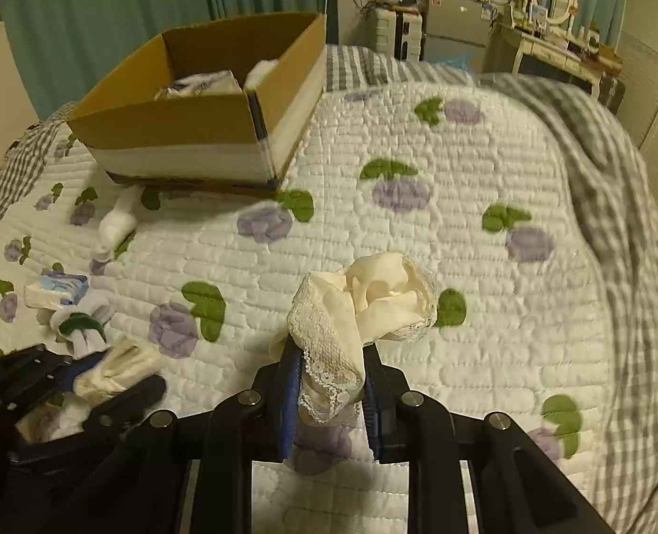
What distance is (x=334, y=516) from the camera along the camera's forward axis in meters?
0.097

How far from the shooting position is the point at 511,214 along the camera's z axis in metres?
0.202

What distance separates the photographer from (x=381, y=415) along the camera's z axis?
0.070m

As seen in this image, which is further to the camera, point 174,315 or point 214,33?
point 214,33

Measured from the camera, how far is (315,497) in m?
0.104

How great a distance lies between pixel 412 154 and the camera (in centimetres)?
24.2

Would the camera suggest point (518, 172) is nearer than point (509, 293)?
No

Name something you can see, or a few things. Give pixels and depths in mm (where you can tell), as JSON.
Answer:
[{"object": "grey checked blanket", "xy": [614, 196]}, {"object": "open cardboard box", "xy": [165, 124], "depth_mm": 168}, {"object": "cream lace-edged cloth", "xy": [377, 294]}, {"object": "small fridge", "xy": [452, 26]}]

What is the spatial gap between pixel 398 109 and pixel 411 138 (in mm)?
43

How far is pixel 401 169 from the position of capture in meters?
0.238

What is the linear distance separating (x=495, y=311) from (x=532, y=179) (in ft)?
0.440

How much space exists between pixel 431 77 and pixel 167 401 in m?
0.449

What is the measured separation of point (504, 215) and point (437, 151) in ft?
0.275

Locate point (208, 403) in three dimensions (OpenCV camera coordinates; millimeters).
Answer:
(-75, 84, 155)

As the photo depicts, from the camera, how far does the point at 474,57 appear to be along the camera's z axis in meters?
1.215

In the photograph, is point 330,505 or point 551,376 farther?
point 551,376

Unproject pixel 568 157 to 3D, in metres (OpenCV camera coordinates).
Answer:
(0.230, -0.105, 0.194)

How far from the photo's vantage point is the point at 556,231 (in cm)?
18.4
